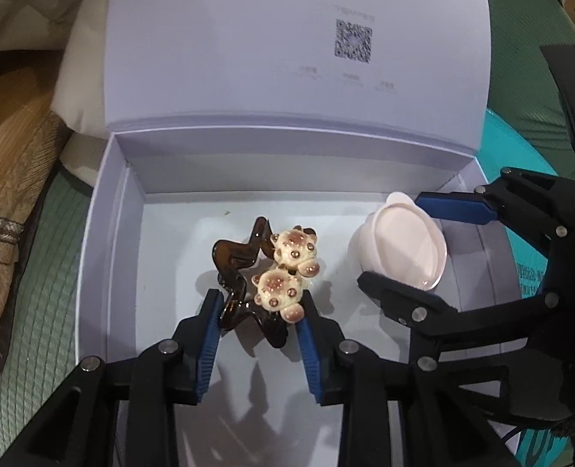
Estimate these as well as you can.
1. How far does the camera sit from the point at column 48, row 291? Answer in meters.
roughly 0.093 meters
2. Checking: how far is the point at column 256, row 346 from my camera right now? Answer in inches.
roughly 5.0 inches
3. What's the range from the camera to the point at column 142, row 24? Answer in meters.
roughly 0.086 meters
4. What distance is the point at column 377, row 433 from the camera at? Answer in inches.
roughly 1.7 inches
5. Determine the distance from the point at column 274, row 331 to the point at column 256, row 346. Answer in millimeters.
roughly 17 millimeters
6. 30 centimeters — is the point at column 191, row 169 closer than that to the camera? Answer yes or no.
yes
